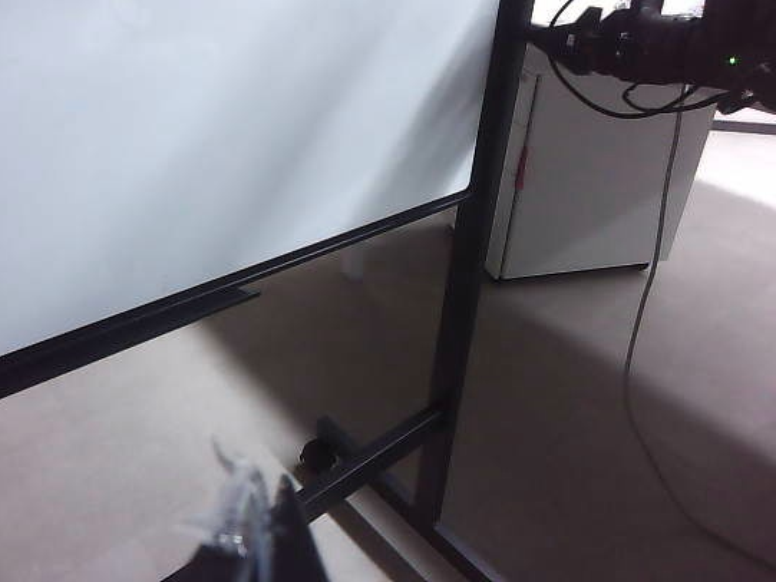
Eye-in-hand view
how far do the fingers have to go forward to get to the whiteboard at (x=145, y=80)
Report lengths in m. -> about 0.373 meters
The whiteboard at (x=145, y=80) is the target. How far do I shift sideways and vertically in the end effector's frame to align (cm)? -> 11.9 centimeters to the left / 4.1 centimeters down
